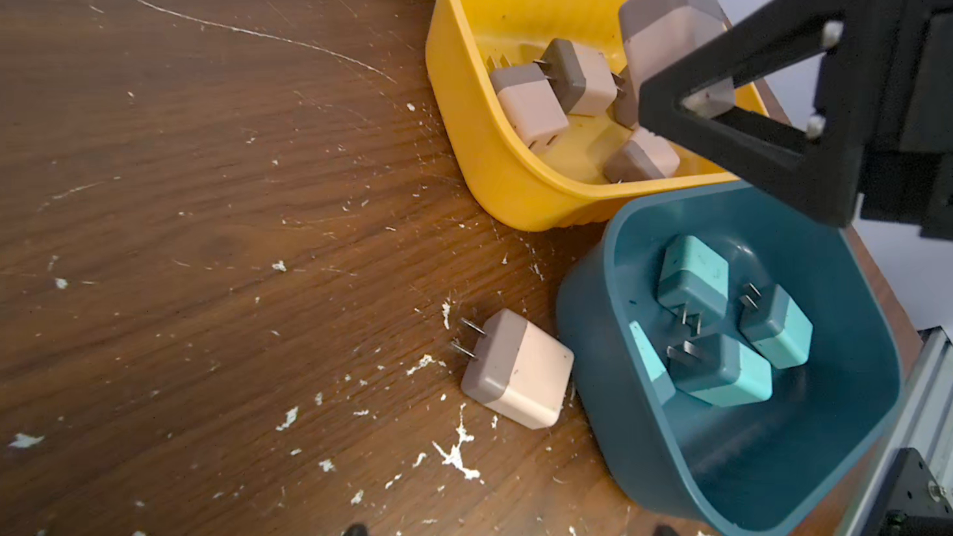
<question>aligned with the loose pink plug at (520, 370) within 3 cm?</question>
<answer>no</answer>
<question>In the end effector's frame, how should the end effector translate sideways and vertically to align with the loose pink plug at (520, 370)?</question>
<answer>right by 0.7 cm; down by 4.1 cm</answer>
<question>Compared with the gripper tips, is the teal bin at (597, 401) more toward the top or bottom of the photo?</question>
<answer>top</answer>
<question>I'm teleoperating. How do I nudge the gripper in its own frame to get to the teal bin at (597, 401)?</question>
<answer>right by 4.7 cm; down by 6.3 cm; forward by 11.3 cm</answer>
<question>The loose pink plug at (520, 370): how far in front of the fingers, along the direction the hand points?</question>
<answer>approx. 10.7 cm</answer>
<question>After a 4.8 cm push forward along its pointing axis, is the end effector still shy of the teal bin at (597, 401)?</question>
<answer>yes</answer>
